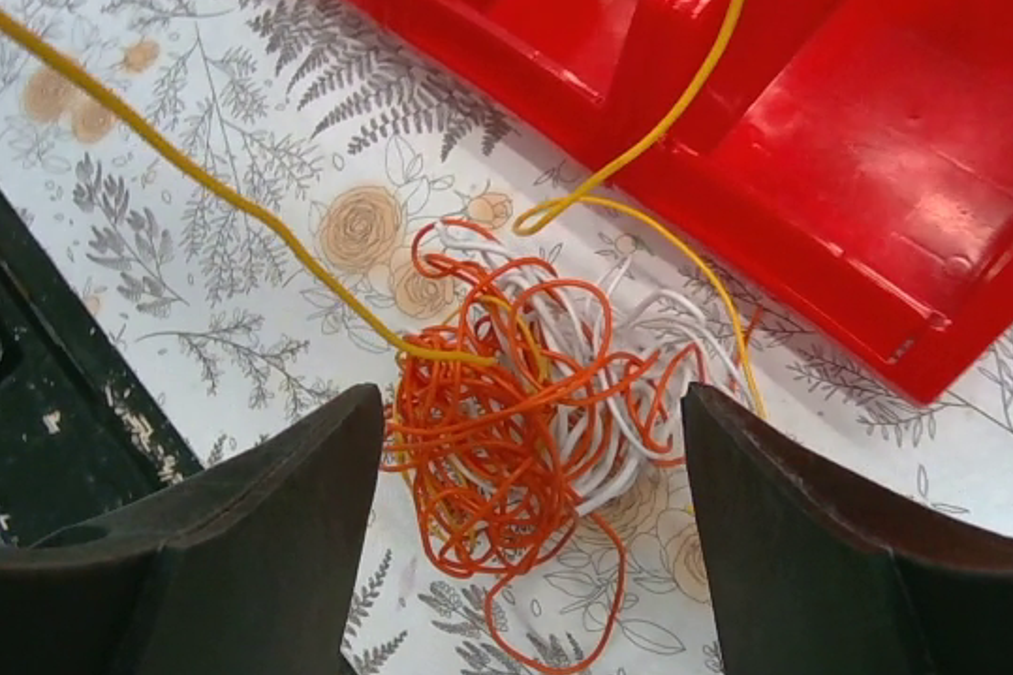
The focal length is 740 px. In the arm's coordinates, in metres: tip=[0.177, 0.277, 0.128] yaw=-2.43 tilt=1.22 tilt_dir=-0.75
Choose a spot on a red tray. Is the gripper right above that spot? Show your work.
Red tray: pixel (906, 147)
Spot straight below the gripper: (617, 460)
Offset right in the picture: about 0.103 m
Offset up in the picture: about 0.105 m
Picture right, in the arm's axes = (cos(yaw), sin(yaw)) = (cos(-2.43), sin(-2.43)) = (-0.757, -0.653)
Picture up, in the arm's axes = (-sin(yaw), cos(yaw)) = (0.653, -0.757)
Move = offset right * picture right + offset up * picture up = 0.103 * (-0.757, -0.653) + 0.105 * (0.653, -0.757) = (-0.009, -0.147) m
Goal = tip + move = (0.177, 0.277) + (-0.009, -0.147) = (0.168, 0.130) m
Length of the move = sqrt((-0.009)^2 + (-0.147)^2) = 0.147 m
Lined up (within 0.02 m)? 0.147 >= 0.02, so no
